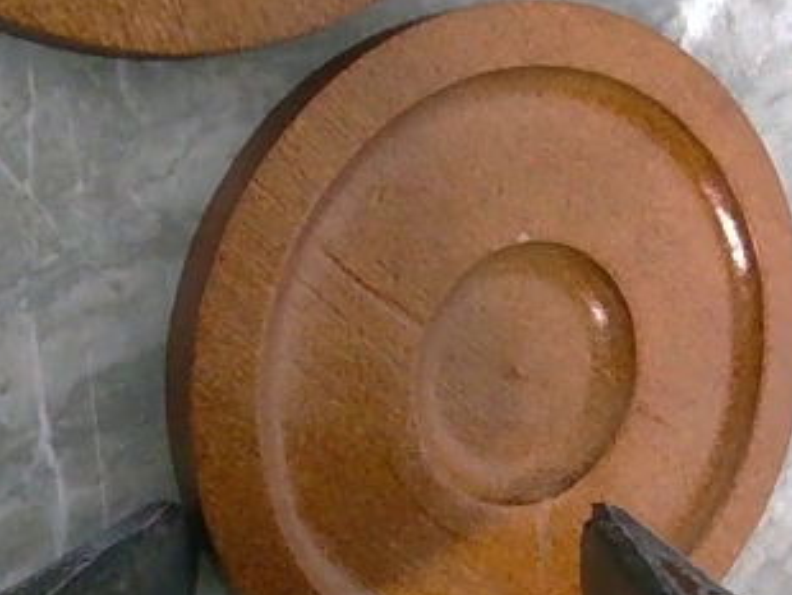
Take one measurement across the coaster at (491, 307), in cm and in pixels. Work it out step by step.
Physical size ≈ 10.6 cm
Edges: (232, 584), (745, 119)
Size in the image = √((745 − 232)² + (584 − 119)²) = 692 px
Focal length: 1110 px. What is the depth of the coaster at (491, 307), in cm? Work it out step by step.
Distance from the camera = focal length × physical size / size in the image = 1110 × 10.6 / 692 = 17.0 cm
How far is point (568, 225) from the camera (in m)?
0.166
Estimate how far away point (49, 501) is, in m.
0.144
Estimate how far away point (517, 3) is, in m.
0.151
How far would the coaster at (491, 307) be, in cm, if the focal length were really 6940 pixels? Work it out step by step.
Distance from the camera = focal length × physical size / size in the image = 6940 × 10.6 / 692 = 106.3 cm
